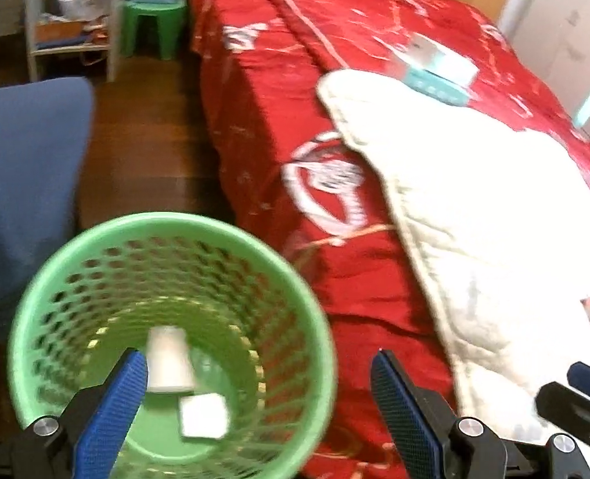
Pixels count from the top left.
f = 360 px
| the green perforated basket located at [64, 291] or the small white box located at [202, 414] farther away | The small white box |
| camera depth of the red cover located at [295, 83] | 58.5 centimeters |
| nearest pick (the green stool located at [157, 10], the surface at [566, 227]) | The surface at [566, 227] |
| which nearer the white paper cup located at [168, 360] or the surface at [404, 429] | The surface at [404, 429] |
| distance camera to the surface at [507, 364] | 24.6 centimeters |
| the green stool located at [157, 10] ↔ the red cover located at [295, 83] distance | 113.0 centimeters |
| the surface at [492, 252]-the surface at [543, 184] closer to camera | The surface at [492, 252] |
